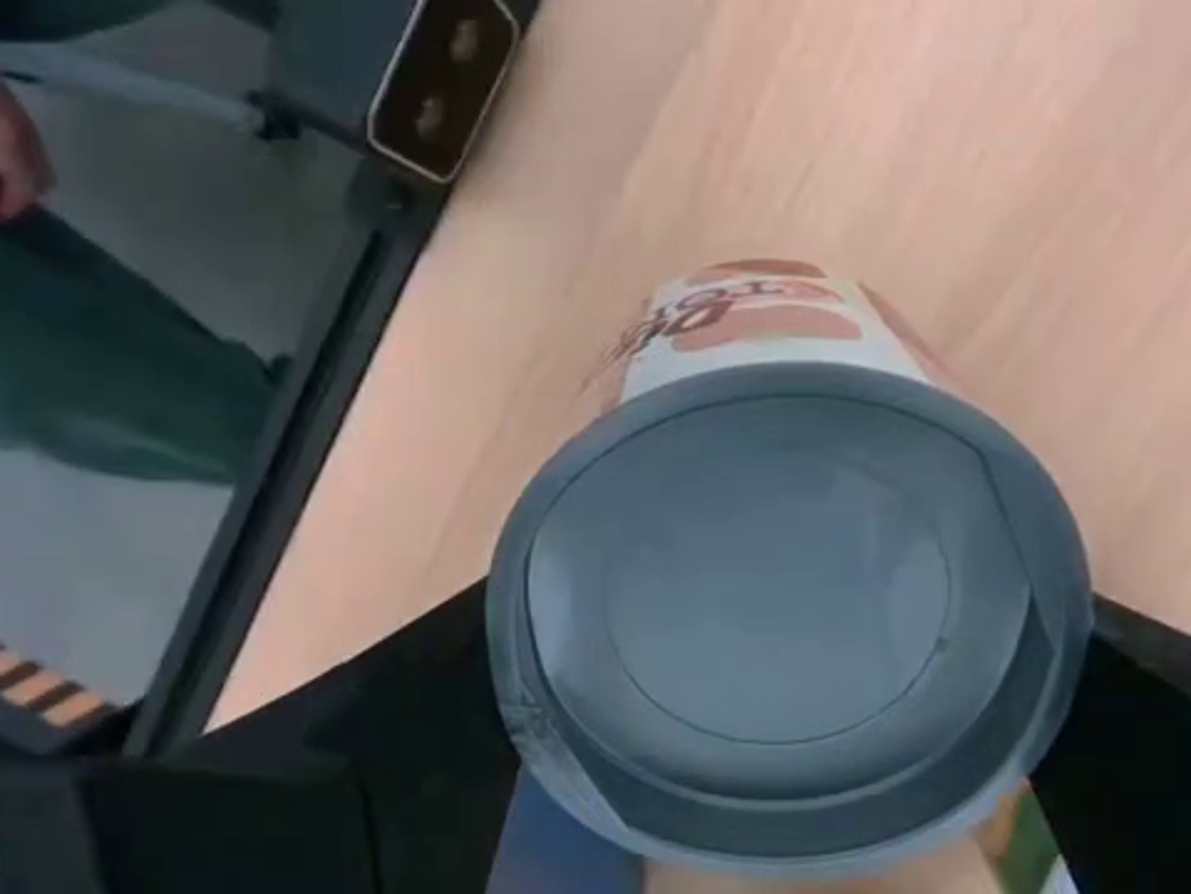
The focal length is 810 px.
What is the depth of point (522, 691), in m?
0.083
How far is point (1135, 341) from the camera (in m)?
0.174
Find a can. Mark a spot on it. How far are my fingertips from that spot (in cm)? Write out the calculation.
Where the fingertips would meet: pixel (773, 592), depth ≈ 10.9 cm
Can: pixel (790, 619), depth ≈ 9.1 cm
Ahead = object depth − fingertip depth = 9.1 − 10.9 = -1.8 cm
Right of the fingertips ≈ 0.0 cm
Down from the fingertips ≈ 0.0 cm
Distance = √(ahead² + right² + down²) = √((-1.8)² + 0.0² + 0.0²) = 1.8 cm
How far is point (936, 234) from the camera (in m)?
0.175
